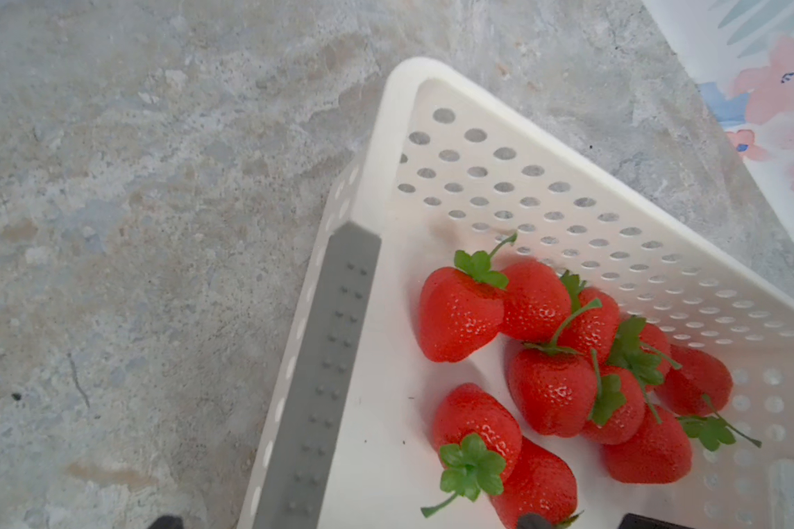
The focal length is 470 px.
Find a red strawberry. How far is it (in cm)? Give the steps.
Location: (651, 458)
Edges: (621, 481), (682, 427)
Size in pixels = sqrt((682 - 621)^2 + (481 - 427)^2) = 81 px
Real size ≈ 4.1 cm
Distance = focal length * real size / size in pixels = 470 * 4.1 / 81 = 23.8 cm
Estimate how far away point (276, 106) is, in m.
0.222
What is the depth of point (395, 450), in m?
0.211
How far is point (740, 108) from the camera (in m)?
0.435
